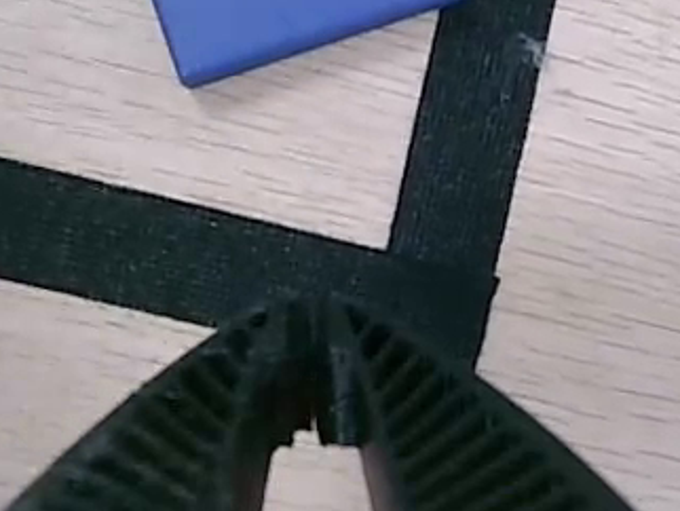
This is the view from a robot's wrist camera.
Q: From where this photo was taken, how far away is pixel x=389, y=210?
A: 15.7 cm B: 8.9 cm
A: A
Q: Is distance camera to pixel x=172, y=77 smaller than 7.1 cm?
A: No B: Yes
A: A
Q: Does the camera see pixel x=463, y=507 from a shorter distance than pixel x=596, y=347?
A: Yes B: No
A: A
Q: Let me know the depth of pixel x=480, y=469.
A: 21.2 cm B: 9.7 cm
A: B
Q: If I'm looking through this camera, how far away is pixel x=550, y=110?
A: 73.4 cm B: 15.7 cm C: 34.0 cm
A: B
